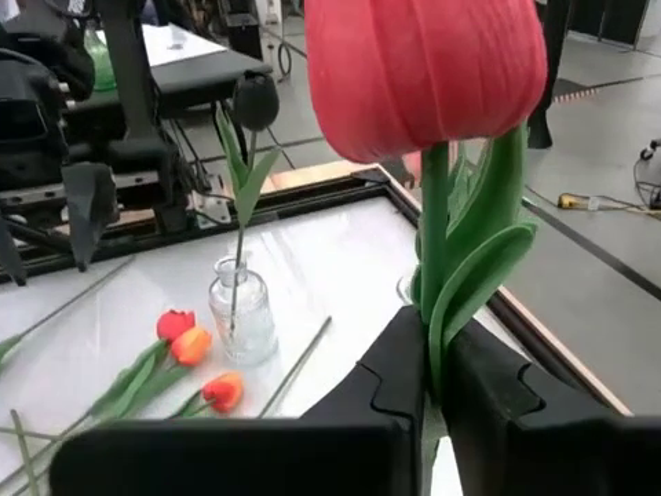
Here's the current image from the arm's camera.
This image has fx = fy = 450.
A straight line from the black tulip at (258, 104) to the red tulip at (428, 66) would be 298 mm long.
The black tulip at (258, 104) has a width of 33 mm.
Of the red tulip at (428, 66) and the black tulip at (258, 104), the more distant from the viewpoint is the black tulip.
